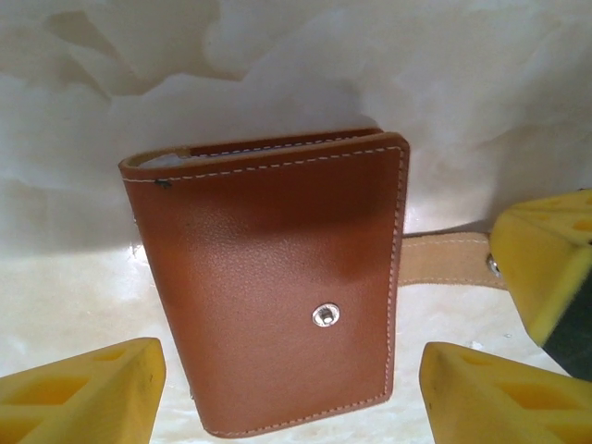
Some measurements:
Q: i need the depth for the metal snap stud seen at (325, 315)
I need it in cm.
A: 11.4 centimetres
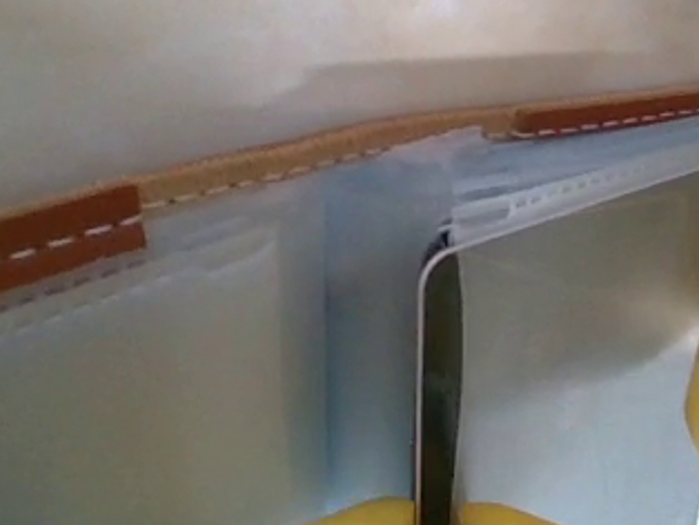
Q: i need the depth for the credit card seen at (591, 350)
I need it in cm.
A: 11.4 centimetres
